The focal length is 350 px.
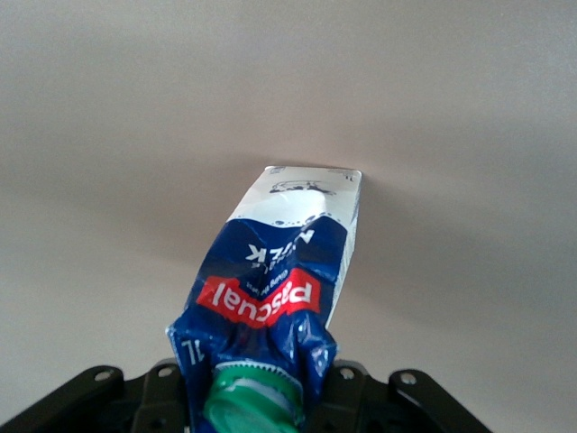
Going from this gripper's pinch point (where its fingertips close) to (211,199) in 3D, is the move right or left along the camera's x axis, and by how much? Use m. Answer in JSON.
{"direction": "left", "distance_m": 0.056}

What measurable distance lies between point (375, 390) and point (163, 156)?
0.24m

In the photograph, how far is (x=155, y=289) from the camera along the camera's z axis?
0.35 m

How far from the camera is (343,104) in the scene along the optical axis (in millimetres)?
246

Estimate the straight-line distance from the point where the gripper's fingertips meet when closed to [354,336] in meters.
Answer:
0.19

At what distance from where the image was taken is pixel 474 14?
21.1 cm

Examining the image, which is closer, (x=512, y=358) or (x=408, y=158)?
(x=408, y=158)

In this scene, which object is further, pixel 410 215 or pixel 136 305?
pixel 136 305

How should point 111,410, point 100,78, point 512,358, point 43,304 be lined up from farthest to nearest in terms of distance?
1. point 43,304
2. point 512,358
3. point 100,78
4. point 111,410

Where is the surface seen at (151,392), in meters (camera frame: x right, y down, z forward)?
(-0.041, 0.052, 0.103)

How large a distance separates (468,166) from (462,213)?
37 mm

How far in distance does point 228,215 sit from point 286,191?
0.375ft

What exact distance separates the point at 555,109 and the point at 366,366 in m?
0.27

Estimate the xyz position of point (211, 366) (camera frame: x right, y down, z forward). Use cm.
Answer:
(-2.6, 4.9, 11.4)

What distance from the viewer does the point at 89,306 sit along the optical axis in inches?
14.84

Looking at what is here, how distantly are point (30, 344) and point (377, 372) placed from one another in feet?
1.35

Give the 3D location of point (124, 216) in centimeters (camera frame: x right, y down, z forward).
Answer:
(-15.2, -0.1, 31.9)

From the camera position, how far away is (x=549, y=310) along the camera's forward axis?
286 millimetres

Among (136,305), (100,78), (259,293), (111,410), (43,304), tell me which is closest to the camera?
(111,410)

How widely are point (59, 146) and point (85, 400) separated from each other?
0.889ft

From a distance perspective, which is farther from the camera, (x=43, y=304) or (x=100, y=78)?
(x=43, y=304)

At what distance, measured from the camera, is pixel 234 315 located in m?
0.12

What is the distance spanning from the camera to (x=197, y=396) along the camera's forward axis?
4.25 inches

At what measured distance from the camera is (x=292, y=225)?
17.3 cm

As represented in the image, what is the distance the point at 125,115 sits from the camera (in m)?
0.28

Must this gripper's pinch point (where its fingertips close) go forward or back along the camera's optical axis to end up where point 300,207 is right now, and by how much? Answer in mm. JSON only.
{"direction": "forward", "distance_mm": 20}

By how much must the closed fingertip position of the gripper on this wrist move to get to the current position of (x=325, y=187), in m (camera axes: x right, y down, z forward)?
(0.032, -0.078, 0.043)
